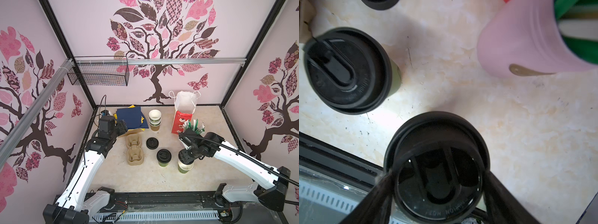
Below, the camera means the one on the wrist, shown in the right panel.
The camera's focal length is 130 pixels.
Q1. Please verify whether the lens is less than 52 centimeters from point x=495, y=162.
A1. yes

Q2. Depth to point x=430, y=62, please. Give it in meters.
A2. 0.238 meters

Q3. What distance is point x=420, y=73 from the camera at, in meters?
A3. 0.240 meters

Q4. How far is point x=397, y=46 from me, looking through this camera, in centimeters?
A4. 22.6 centimeters

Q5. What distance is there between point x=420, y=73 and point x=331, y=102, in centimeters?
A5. 15.0 centimeters

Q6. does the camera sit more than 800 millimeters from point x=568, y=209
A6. no

